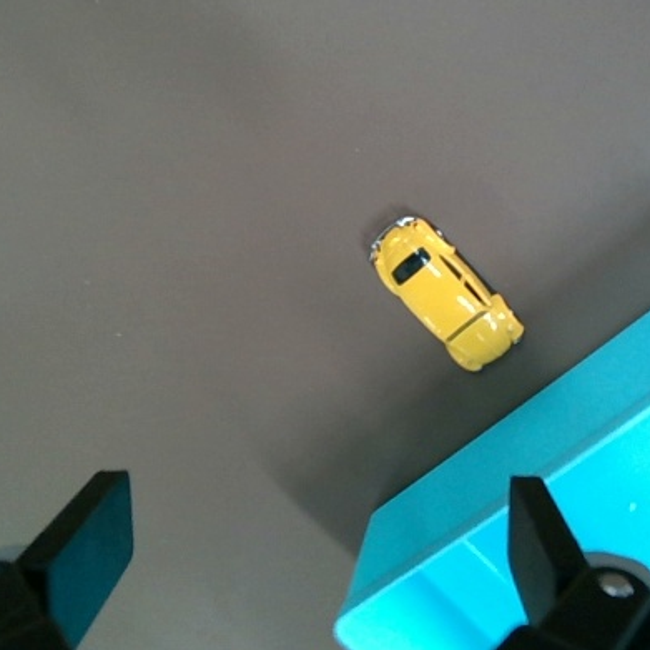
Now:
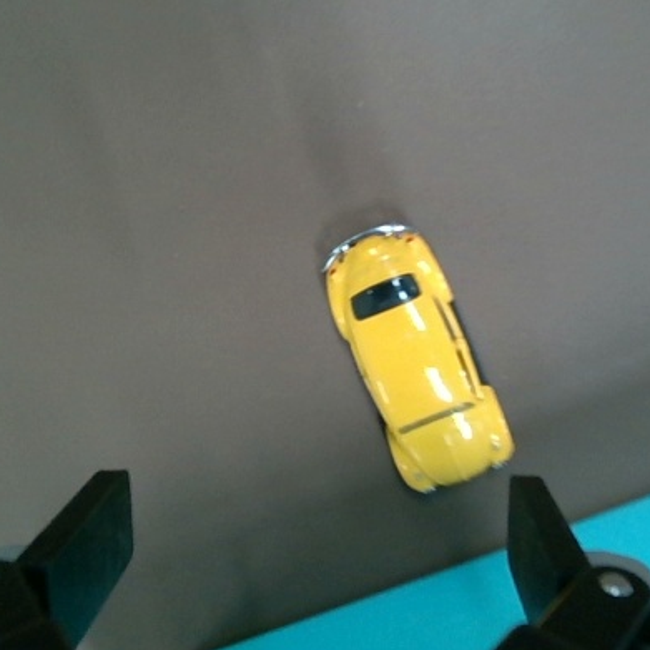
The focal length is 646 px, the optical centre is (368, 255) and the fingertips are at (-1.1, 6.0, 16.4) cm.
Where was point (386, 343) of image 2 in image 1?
[422, 292]
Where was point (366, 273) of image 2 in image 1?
[396, 254]
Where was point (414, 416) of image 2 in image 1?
[454, 328]
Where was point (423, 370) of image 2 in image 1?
[452, 299]
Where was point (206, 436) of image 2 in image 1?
[334, 383]
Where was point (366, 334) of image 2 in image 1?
[409, 291]
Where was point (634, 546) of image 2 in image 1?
[622, 359]
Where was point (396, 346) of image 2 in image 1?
[428, 292]
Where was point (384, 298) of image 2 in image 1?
[412, 265]
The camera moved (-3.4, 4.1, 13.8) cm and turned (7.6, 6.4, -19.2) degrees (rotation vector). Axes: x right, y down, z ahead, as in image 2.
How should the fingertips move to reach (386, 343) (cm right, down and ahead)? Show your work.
Match in image 1: (422, 292)
Lens distortion: small
With the camera's turn undone = (422, 292) rotated by (-7.6, -6.4, 19.2) degrees = (321, 381)
Shift in x = 321 − 386 = -65 px
Pixels from centre = 321 − 368 = -47 px
Depth = (focal length × move right − pixels from centre × move ahead) ÷ shift = (646 × (-3.4) − (-47) × 13.8) ÷ (-65) = (-2196.4 − (-648.6)) ÷ (-65) = -1547.8 ÷ (-65) = 23.8 cm
Right of the camera = (x − centre x) × depth ÷ focal length = (386 − 368) × 23.8 ÷ 646 = 0.7 cm
Down from the camera = (y − centre y) × depth ÷ focal length = (343 − 255) × 23.8 ÷ 646 = 3.2 cm
From the fingertips = (right, down, depth) − fingertips = (0.7, 3.2, 23.8) − (-1.1, 6.0, 16.4) = (1.8, -2.8, 7.4) cm
Between the fingers? no
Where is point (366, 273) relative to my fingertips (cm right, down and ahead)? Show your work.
Match in image 1: (396, 254)
Lens distortion: small
With the camera's turn undone = (396, 254) rotated by (-7.6, -6.4, 19.2) degrees = (309, 336)
Shift in y = 336 − 273 = 63 px
Pixels from centre = 336 − 255 = 81 px
Depth = (focal length × move down − pixels from centre × move ahead) ÷ shift = (646 × 4.1 − 81 × 13.8) ÷ 63 = (2648.6 − 1117.8) ÷ 63 = 1530.8 ÷ 63 = 24.3 cm
Right of the camera = (x − centre x) × depth ÷ focal length = (366 − 368) × 24.3 ÷ 646 = -0.1 cm
Down from the camera = (y − centre y) × depth ÷ focal length = (273 − 255) × 24.3 ÷ 646 = 0.7 cm
From the fingertips = (right, down, depth) − fingertips = (-0.1, 0.7, 24.3) − (-1.1, 6.0, 16.4) = (1.0, -5.3, 7.9) cm
Between the fingers? no
